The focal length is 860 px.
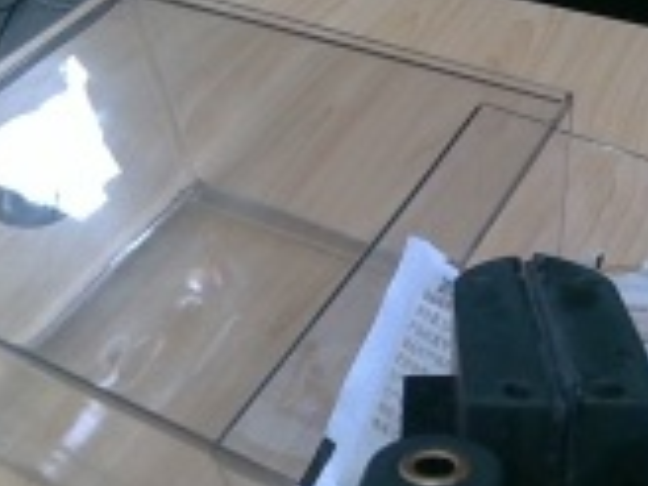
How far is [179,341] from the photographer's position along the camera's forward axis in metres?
0.36

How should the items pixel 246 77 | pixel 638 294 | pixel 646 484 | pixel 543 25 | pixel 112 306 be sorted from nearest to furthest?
pixel 646 484, pixel 638 294, pixel 246 77, pixel 112 306, pixel 543 25

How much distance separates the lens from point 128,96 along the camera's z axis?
36.0cm

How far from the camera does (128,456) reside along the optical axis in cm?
23.9

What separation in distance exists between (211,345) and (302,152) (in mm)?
87

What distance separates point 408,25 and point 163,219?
188 millimetres

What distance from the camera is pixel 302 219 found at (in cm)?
39.5

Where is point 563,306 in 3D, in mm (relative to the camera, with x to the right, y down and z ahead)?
(27, 7, 94)

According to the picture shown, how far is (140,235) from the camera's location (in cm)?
40.2

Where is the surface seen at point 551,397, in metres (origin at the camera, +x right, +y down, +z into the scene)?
(0.022, 0.015, 0.079)

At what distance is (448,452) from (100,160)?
0.31m

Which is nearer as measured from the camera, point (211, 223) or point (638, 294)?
point (638, 294)

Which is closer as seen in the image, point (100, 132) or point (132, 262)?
point (100, 132)

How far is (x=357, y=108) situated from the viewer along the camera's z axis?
0.32 metres

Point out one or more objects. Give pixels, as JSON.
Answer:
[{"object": "white sachet", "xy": [381, 373]}]

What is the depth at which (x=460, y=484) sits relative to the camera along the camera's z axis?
6.9 cm

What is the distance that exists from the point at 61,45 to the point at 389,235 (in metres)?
0.15

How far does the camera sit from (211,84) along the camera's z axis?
0.36m
